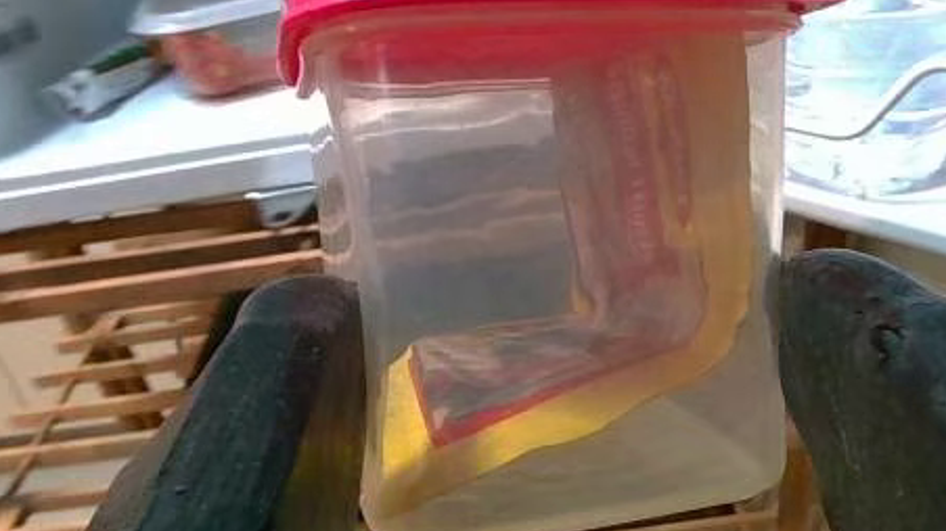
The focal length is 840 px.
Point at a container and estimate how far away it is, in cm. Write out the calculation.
Location: (624, 130)
Opposite edges: (326, 240), (780, 232)
Size in the image = sqrt((780 - 326)^2 + (240 - 232)^2) = 454 px
Real size: about 5.8 cm
Distance = focal length * real size / size in the image = 840 * 5.8 / 454 = 10.7 cm
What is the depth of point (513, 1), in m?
0.088
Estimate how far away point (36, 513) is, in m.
0.606
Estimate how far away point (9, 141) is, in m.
0.520
